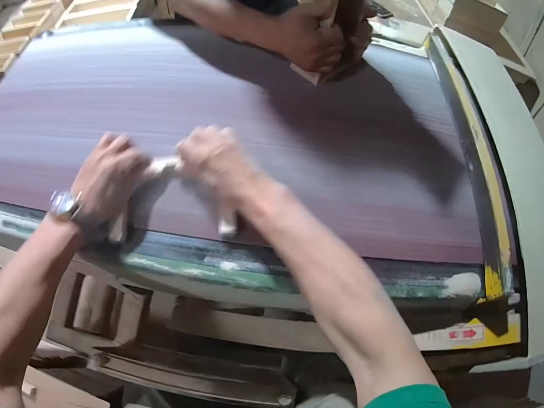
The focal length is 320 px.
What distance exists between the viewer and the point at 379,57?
1.882 ft

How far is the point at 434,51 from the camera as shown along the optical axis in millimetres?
559

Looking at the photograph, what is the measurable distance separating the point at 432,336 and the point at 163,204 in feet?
1.44

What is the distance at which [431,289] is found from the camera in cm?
38.4

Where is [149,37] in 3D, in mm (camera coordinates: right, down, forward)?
(-239, -340, 540)

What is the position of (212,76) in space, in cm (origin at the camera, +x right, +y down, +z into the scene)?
(-9.4, -21.0, 48.4)

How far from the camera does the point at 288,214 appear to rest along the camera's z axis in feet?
1.06

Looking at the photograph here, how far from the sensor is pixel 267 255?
385 millimetres

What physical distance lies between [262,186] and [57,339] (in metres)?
0.68

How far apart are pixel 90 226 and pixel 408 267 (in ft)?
1.33

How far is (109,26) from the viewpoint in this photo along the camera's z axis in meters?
0.57

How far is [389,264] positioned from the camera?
15.37 inches

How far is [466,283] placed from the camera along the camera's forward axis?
0.39 meters

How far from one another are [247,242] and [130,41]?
1.551ft

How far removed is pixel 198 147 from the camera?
0.36 m

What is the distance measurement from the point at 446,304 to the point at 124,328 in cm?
66.3

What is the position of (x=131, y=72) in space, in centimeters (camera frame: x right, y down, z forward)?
(-23.6, -22.7, 47.0)
